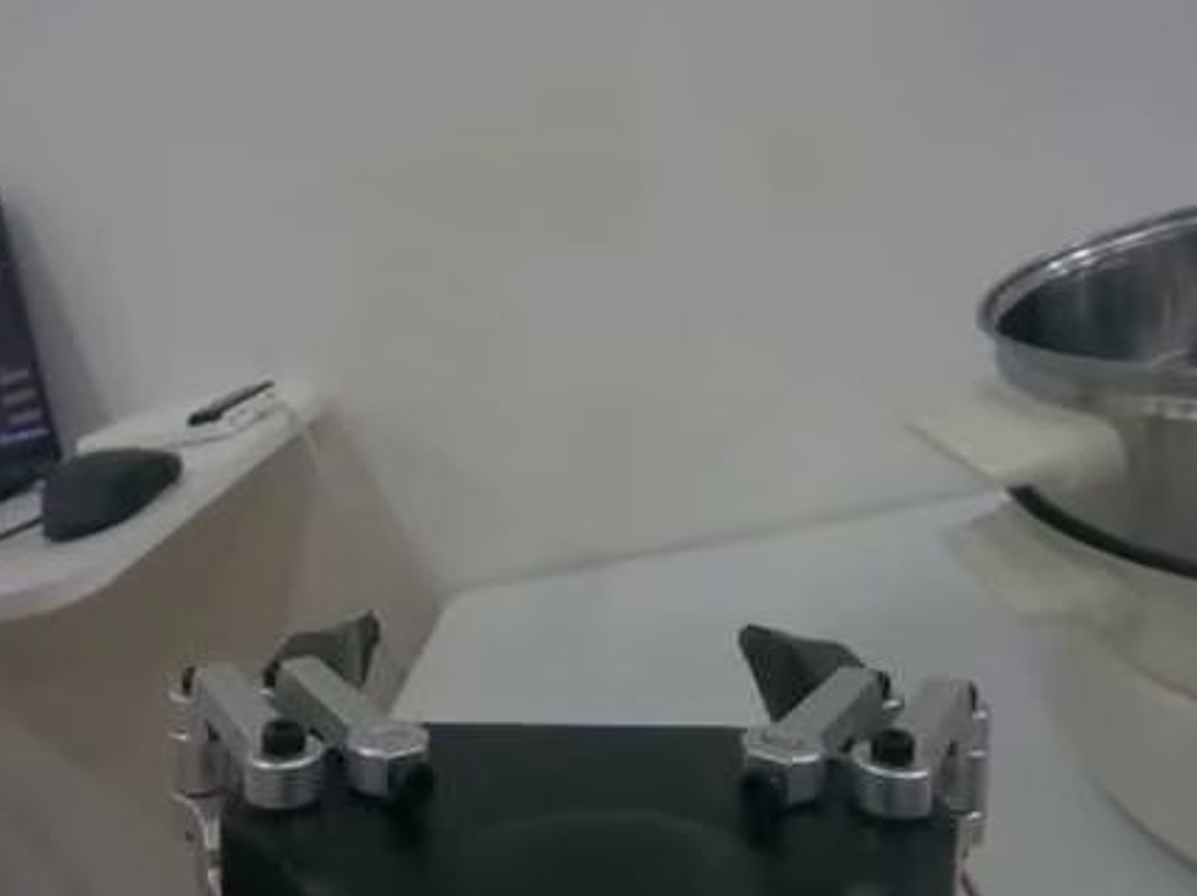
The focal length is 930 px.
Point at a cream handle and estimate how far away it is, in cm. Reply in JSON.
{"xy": [1024, 442], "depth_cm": 33.3}
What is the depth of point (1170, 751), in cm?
35.0
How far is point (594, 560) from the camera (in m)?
0.797
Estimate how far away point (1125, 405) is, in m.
0.310
